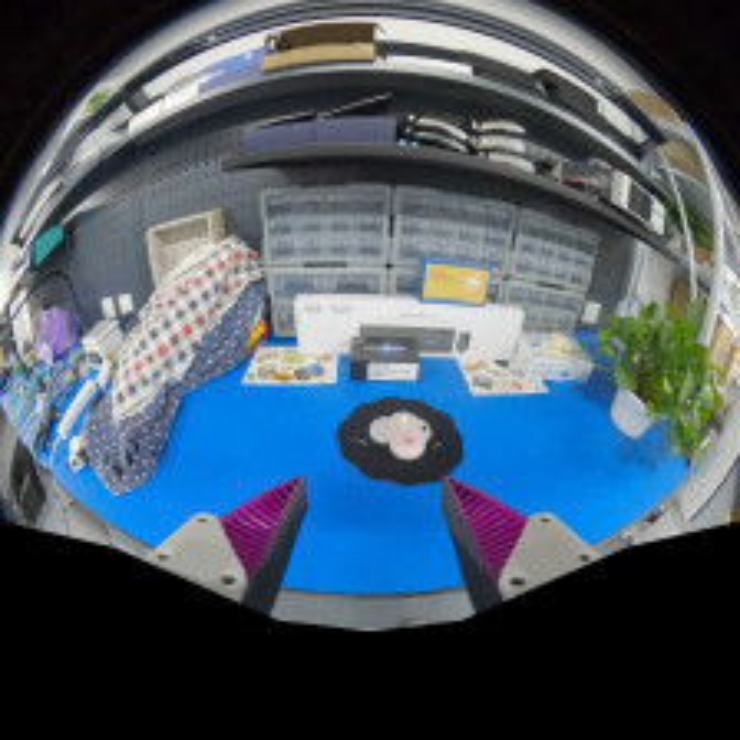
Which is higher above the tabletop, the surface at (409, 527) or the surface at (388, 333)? The surface at (388, 333).
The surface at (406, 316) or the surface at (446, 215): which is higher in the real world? The surface at (446, 215).
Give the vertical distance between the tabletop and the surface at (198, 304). About 0.171 m.
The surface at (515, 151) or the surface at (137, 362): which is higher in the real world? The surface at (515, 151).
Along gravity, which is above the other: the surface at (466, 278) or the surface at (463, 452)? The surface at (466, 278).
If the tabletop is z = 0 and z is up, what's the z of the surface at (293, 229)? About 0.290 m.
